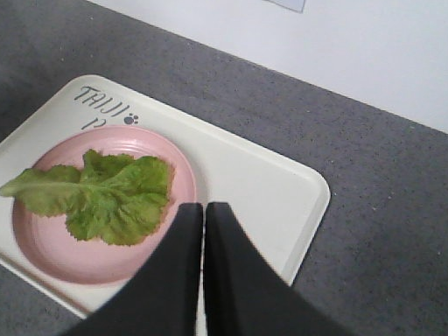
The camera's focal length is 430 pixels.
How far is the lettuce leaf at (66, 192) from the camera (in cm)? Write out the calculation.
True span ≈ 17.5 cm
Edges: (2, 186), (166, 203)
Span in pixels = √((166 − 2)² + (203 − 186)²) = 165 px
Distance = focal length × true span ÷ span in pixels = 430 × 17.5 ÷ 165 = 45.6 cm
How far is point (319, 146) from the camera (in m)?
0.560
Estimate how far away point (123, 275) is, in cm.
43.6
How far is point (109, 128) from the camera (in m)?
0.540
